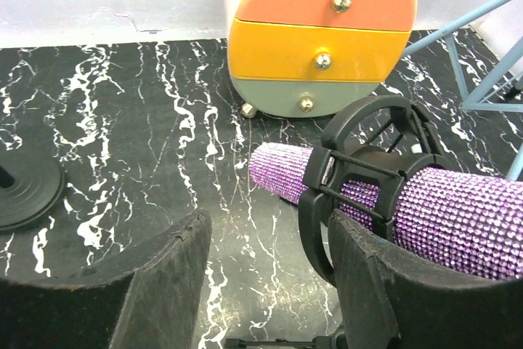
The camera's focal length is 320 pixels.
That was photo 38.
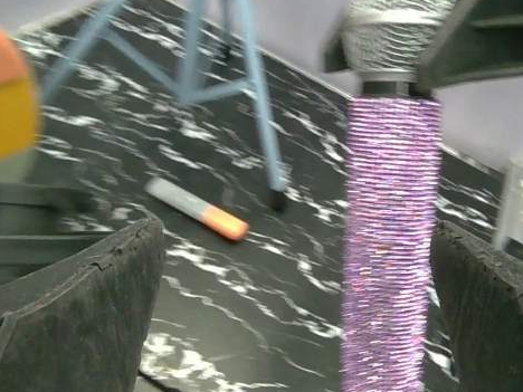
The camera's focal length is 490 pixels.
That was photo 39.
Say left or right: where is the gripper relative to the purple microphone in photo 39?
left

